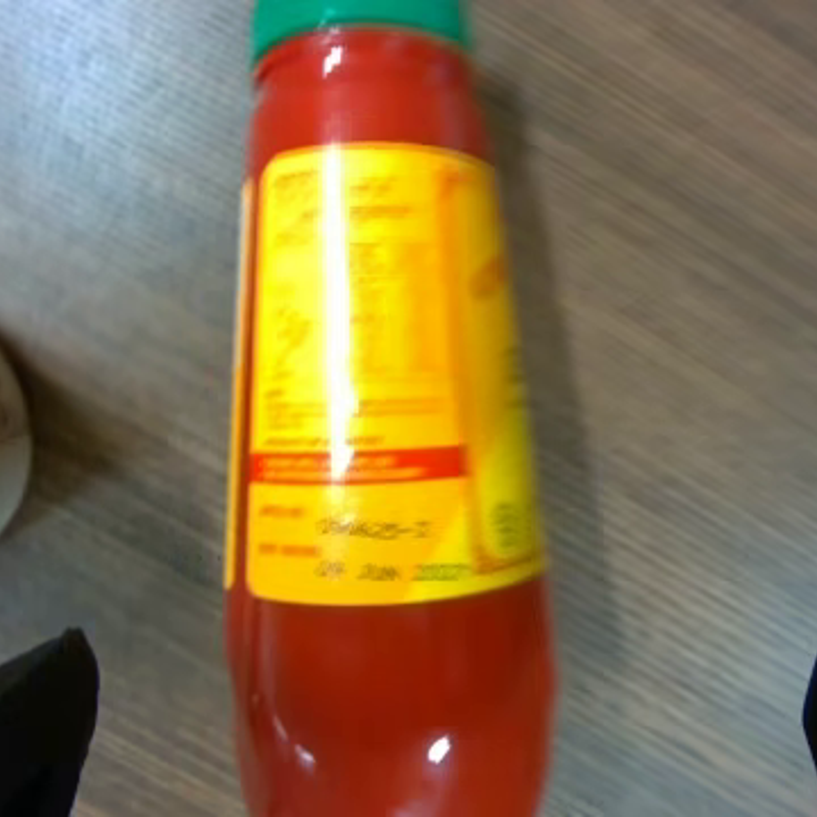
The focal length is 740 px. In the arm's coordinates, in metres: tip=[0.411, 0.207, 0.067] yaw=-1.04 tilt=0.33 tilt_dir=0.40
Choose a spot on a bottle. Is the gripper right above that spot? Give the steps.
Bottle: at (391, 659)
Going straight down, the gripper lands at: (445, 619)
Offset right in the picture ~ -0.008 m
Offset up in the picture ~ -0.006 m
Picture right, in the arm's axes = (cos(yaw), sin(yaw)) = (cos(-1.04), sin(-1.04)) = (0.506, -0.862)
Picture up, in the arm's axes = (-sin(yaw), cos(yaw)) = (0.862, 0.506)
Move = offset right * picture right + offset up * picture up = -0.008 * (0.506, -0.862) + (-0.006) * (0.862, 0.506) = (-0.009, 0.004) m
Goal = tip + move = (0.411, 0.207) + (-0.009, 0.004) = (0.402, 0.211) m
Length of the move = sqrt((-0.009)**2 + 0.004**2) = 0.010 m
Lined up (within 0.02 m)? 0.010 < 0.02, so yes
